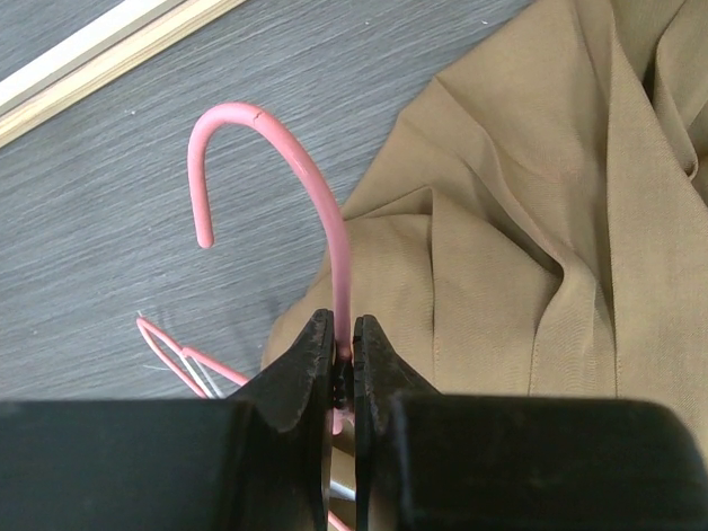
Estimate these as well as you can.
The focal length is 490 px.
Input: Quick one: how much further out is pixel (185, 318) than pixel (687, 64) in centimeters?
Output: 10.6 cm
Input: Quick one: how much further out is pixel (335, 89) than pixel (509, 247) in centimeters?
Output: 5.9 cm
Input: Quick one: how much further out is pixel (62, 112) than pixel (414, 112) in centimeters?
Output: 7.9 cm
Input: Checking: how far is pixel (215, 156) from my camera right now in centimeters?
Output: 32.5 cm
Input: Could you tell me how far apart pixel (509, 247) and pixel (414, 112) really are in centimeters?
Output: 9.6 cm
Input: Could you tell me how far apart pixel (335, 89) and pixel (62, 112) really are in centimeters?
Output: 21.2 cm
